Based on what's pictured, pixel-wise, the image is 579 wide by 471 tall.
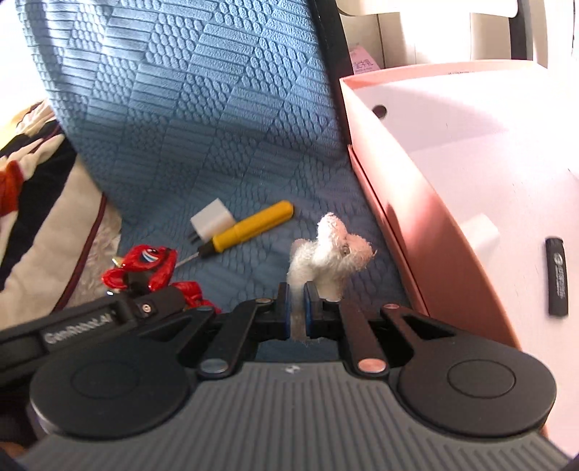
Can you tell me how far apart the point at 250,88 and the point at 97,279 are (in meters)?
0.32

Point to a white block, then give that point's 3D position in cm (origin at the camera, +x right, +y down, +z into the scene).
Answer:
[480, 232], at (13.7, 0.8, 16.2)

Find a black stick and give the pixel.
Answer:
(556, 277)

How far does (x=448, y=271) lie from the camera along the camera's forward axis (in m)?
0.12

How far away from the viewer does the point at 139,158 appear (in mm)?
317

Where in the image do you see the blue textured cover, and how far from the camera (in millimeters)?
(203,120), 294 millimeters

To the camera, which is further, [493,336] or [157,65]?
[157,65]

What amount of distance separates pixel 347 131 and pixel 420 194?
0.18 meters

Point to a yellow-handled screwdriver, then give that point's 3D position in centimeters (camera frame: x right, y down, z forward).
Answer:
(250, 228), at (-4.6, 0.7, 28.4)

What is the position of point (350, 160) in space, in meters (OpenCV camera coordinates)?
(0.072, -0.078, 0.330)

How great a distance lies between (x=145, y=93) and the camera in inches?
10.03

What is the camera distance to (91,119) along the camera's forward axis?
0.26 m

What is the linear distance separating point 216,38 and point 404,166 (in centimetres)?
23.0

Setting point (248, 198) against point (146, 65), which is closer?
point (146, 65)

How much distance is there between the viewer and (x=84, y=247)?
27.8 cm

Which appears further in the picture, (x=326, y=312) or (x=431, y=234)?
(x=431, y=234)

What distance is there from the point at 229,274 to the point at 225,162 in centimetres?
15.0

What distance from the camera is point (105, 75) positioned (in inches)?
8.87

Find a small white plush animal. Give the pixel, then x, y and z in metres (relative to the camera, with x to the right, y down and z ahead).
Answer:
[328,255], at (0.018, 0.018, 0.142)

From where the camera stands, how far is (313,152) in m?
0.33

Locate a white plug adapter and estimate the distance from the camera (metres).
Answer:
[212, 219], 0.289 metres

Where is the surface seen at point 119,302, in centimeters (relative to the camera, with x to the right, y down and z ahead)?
(-7.6, 3.5, 9.5)

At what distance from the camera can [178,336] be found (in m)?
0.07
